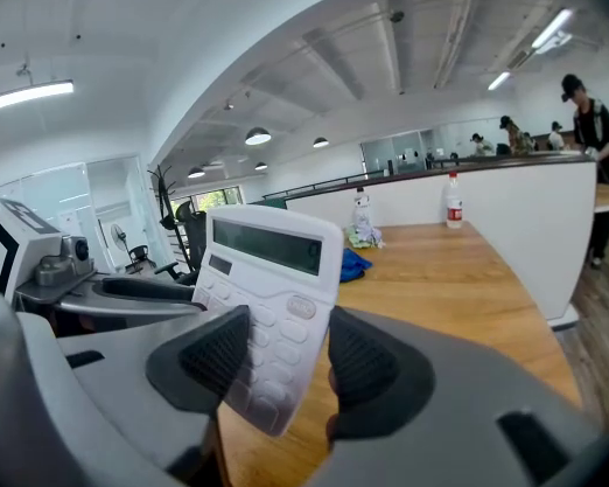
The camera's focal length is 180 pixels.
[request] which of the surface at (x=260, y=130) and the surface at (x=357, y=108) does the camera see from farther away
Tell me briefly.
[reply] My answer is the surface at (x=357, y=108).
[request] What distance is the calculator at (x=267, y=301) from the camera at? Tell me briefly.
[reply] Somewhere near 0.11 m.
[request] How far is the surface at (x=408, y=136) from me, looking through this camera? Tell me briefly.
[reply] 4.41 m or so.
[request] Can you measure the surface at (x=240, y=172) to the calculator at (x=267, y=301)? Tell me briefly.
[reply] That's roughly 6.43 m.
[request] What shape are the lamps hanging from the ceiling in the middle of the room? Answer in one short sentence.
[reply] They are shaped like domes.
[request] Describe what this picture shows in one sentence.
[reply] A gripper holds a white calculator over a wooden surface in a bright, open room, with several people in the background.
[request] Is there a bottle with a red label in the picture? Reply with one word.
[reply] Yes
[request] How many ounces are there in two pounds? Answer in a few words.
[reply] 32 ounces
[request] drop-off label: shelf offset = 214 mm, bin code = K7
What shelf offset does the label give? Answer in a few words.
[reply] 214 mm
